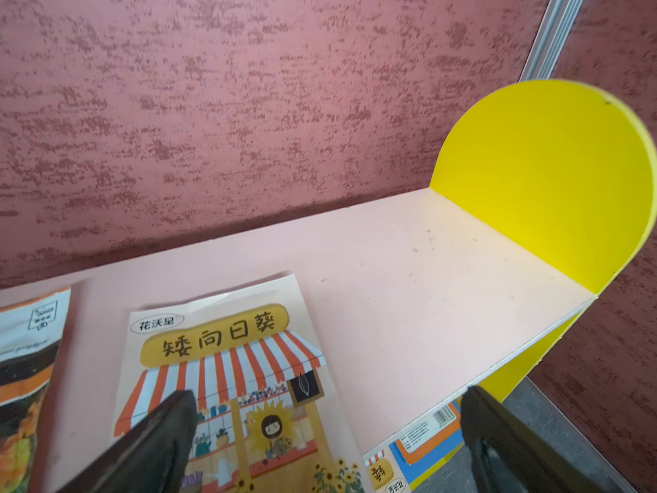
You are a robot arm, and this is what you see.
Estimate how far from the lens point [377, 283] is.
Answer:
0.227 m
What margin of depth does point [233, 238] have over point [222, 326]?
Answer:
0.074 m
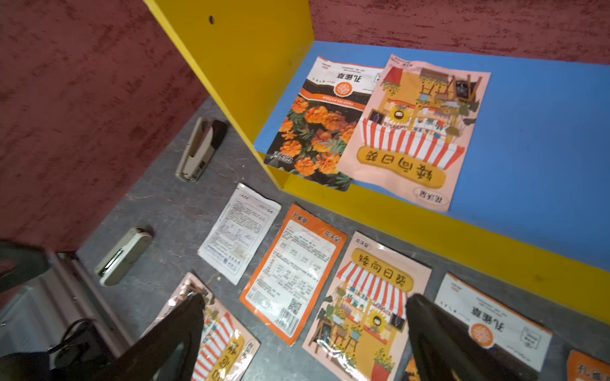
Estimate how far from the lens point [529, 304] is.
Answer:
0.264 m
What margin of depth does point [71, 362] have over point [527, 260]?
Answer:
0.080 m
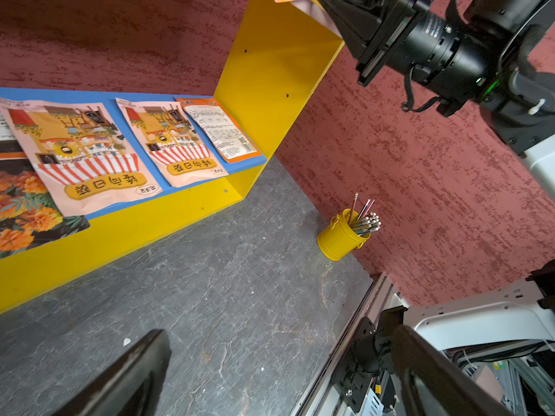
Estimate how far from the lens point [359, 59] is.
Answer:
0.259 m
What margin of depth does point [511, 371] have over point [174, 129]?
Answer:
0.413 m
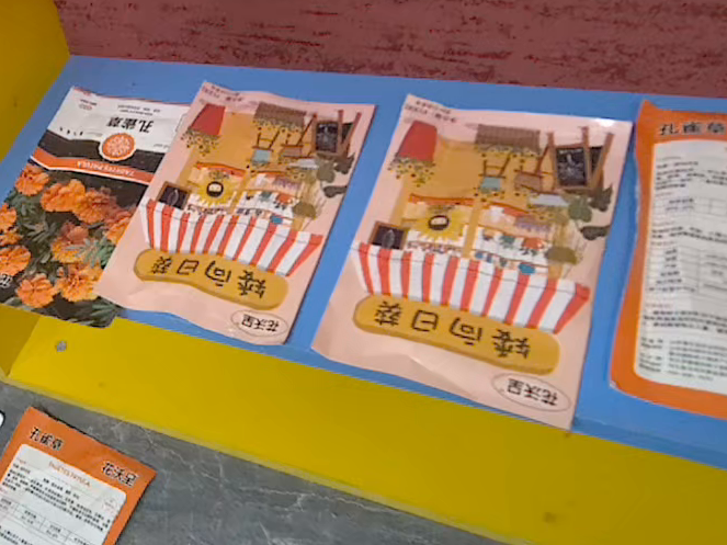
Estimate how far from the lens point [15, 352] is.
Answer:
0.521 m
